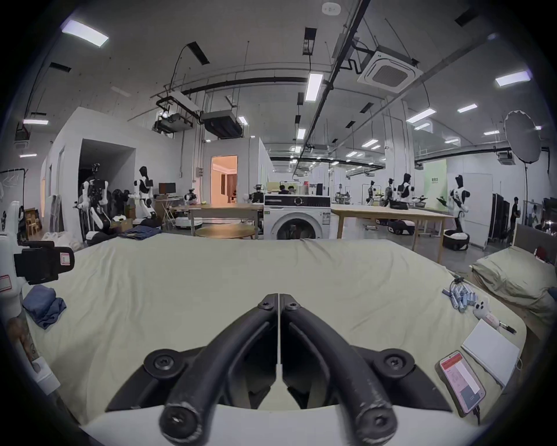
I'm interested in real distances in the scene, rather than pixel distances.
point-to-point distance the spot at pixel <246, 230>–the spot at pixel <142, 163>	4.60m.
camera range to the spot at pixel <376, 236>	3.41m.
sensor-to-spot at pixel <246, 230> distance	1.82m.
straight-line distance the spot at pixel <379, 285> to the spot at pixel <282, 200>	1.05m.
